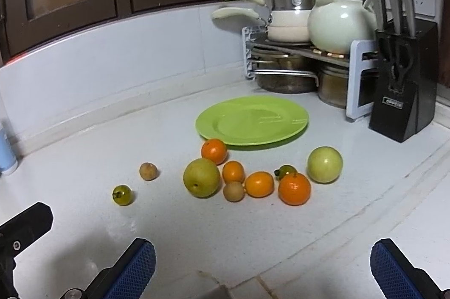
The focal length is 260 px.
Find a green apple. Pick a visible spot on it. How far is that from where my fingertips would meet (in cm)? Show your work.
Where the fingertips would meet: pixel (265, 232), depth: about 12.9 cm
Green apple: pixel (324, 164), depth: about 33.6 cm
Forward = object depth - fingertip depth = 33.6 - 12.9 = 20.7 cm
Right of the fingertips: about 7.8 cm
Down from the fingertips: about -3.2 cm
Distance = sqrt(forward^2 + right^2 + down^2) = sqrt(20.7^2 + 7.8^2 + (-3.2)^2) = 22.4 cm
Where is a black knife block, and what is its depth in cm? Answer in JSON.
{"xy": [404, 106], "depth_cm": 41.3}
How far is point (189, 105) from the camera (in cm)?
63.3
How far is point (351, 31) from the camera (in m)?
0.438
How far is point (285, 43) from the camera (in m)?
0.593
